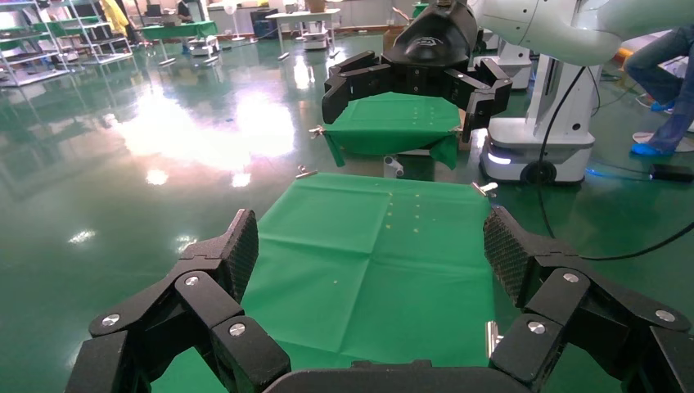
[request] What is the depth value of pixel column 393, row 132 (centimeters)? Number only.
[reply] 157.2
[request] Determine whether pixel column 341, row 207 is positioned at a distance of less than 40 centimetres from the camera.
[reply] no
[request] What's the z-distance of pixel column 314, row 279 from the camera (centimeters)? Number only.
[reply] 79.1
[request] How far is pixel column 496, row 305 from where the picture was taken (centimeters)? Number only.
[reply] 72.8
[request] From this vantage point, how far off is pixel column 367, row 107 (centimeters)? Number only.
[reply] 180.5
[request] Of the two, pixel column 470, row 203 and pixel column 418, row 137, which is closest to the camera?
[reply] pixel column 470, row 203
